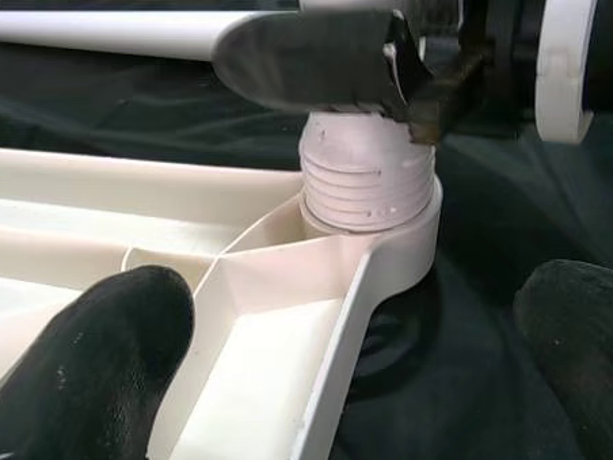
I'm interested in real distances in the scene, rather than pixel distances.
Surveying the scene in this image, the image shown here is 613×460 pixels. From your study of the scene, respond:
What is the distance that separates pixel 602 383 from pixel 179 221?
21.3cm

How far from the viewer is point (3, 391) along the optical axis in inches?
2.37

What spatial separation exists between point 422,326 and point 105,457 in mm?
157

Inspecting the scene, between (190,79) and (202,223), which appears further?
(190,79)

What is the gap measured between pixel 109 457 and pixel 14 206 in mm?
257

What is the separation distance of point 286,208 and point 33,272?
4.93 inches

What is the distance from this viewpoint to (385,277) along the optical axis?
21.0cm

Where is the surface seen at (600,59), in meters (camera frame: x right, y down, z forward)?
(0.071, -0.041, 0.133)

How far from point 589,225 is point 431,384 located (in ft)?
0.37

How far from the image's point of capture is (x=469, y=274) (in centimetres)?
22.3

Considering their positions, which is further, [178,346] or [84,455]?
[178,346]

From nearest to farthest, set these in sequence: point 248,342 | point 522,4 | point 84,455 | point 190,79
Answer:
point 84,455 < point 522,4 < point 248,342 < point 190,79

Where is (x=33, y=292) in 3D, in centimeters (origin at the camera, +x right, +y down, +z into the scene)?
(-12.5, 2.9, 24.7)

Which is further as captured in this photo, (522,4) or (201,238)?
(201,238)

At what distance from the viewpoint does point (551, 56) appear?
13.5 cm

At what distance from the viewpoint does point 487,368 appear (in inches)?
7.46

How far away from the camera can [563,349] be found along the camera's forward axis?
85mm

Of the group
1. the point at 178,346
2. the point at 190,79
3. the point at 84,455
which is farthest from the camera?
the point at 190,79

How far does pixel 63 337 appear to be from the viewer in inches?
2.73

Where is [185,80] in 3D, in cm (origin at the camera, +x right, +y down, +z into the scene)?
(-8.7, -10.5, 39.3)

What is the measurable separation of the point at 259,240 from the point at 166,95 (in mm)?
202

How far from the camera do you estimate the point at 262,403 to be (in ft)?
0.58

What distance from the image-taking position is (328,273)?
20.2 centimetres
